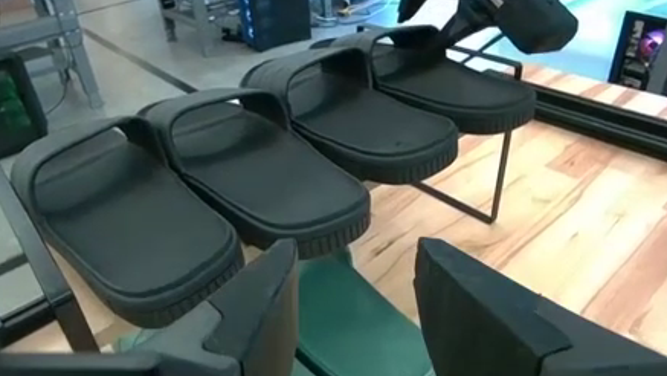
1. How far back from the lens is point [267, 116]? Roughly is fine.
38cm.
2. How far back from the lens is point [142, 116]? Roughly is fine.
33cm.
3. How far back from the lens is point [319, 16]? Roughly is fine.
379cm.
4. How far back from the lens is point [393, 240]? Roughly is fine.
53cm.
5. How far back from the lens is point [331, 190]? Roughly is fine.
30cm.
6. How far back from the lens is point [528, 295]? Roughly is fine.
8cm.
